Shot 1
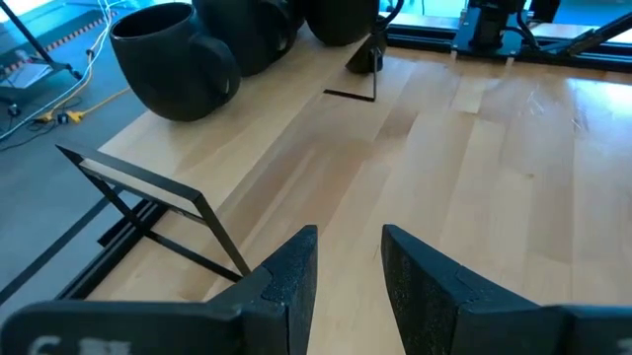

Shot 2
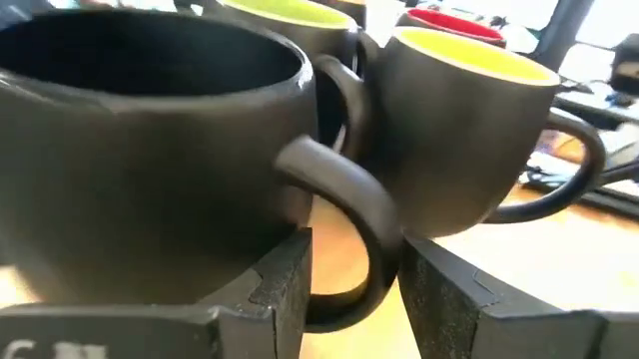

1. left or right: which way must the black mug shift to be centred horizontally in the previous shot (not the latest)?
Right.
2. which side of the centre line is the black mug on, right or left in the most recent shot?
Right.
